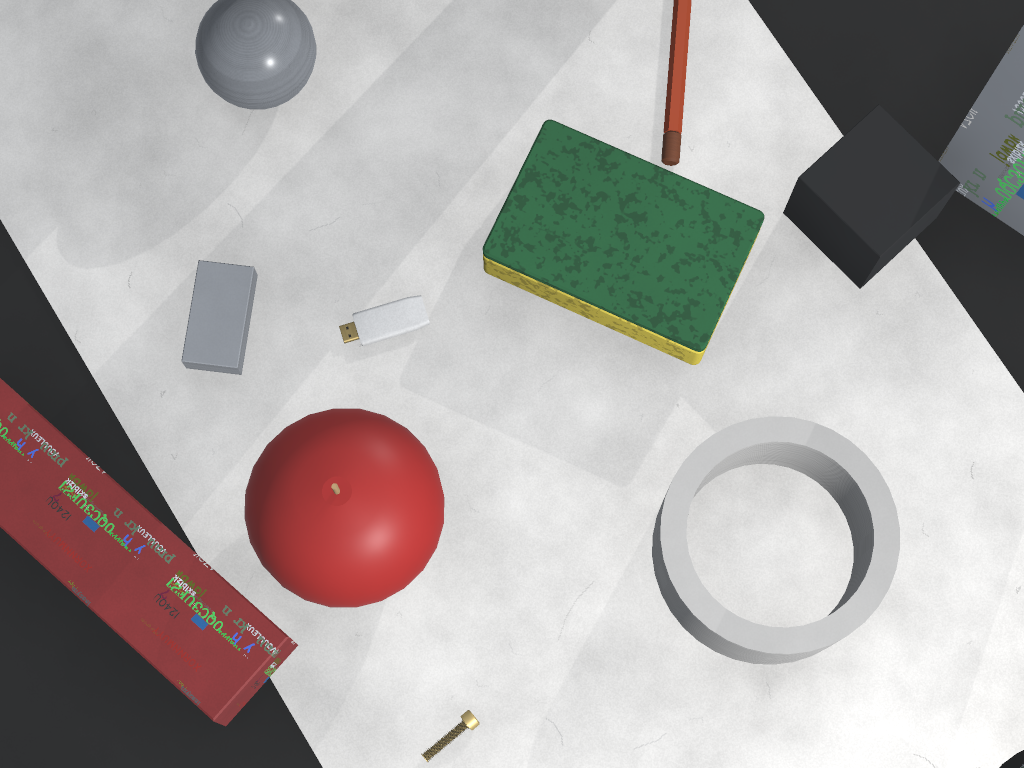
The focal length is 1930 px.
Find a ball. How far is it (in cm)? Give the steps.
Position in the image: (255, 51)
Edge pixels: (195, 55), (315, 55)
Apparent size = 315 - 195 = 120 px
Physical size ≈ 5.2 cm
Distance from the camera = focal length × physical size / apparent size = 1930 × 5.2 / 120 = 83.6 cm
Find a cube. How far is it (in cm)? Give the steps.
Position in the image: (869, 196)
Edge pixels: (818, 246), (920, 144)
Apparent size = √((920 - 818)² + (246 - 144)²) = 144 px
Physical size ≈ 6.4 cm
Distance from the camera = focal length × physical size / apparent size = 1930 × 6.4 / 144 = 85.8 cm
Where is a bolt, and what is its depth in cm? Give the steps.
Position in the image: (452, 734)
Edge pixels: (427, 760), (474, 716)
Apparent size = √((474 - 427)² + (760 - 716)²) = 64 px
Physical size ≈ 2.7 cm
Distance from the camera = focal length × physical size / apparent size = 1930 × 2.7 / 64 = 81.4 cm
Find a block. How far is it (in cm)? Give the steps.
Position in the image: (219, 317)
Edge pixels: (211, 370), (228, 264)
Apparent size = √((228 - 211)² + (370 - 264)²) = 107 px
Physical size ≈ 4.8 cm
Distance from the camera = focal length × physical size / apparent size = 1930 × 4.8 / 107 = 86.6 cm
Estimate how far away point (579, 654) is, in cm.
81.7
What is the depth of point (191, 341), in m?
0.83
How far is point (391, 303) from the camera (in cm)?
84.7
